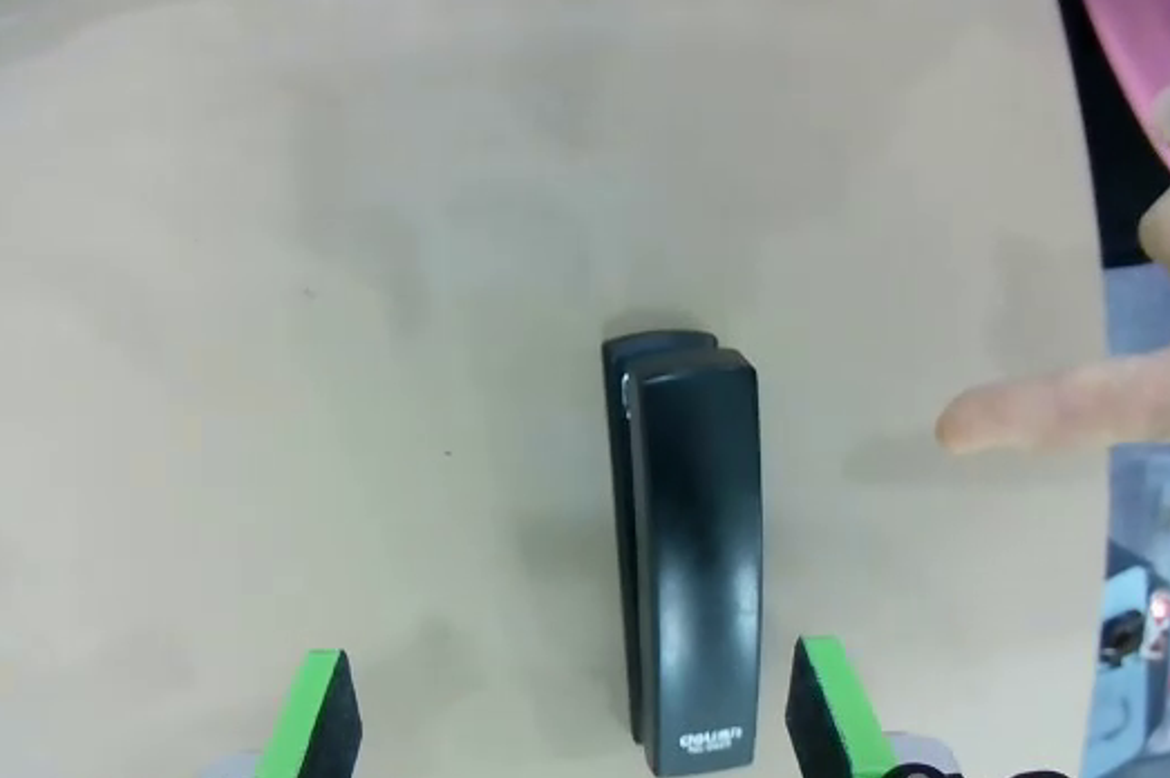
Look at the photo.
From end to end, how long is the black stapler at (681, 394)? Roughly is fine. around 12 cm
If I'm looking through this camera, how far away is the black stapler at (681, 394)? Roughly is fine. around 17 cm
